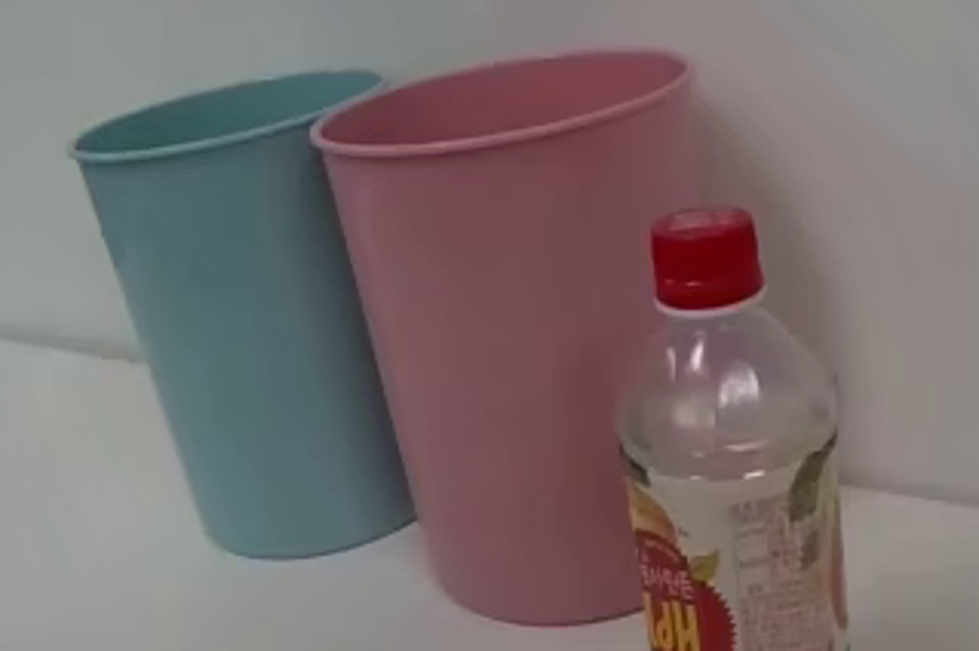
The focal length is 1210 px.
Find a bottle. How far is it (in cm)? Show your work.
Position in the image: (741, 554)
Edges: (632, 529), (840, 513)
Apparent size = sqrt((840 - 632)^2 + (529 - 513)^2) = 209 px
Actual size: about 6.4 cm
Depth = focal length * actual size / apparent size = 1210 * 6.4 / 209 = 37.1 cm
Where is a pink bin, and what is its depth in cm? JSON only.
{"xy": [510, 327], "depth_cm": 47.4}
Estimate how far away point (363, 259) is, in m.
0.497
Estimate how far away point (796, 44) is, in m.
0.525
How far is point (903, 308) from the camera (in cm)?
54.9
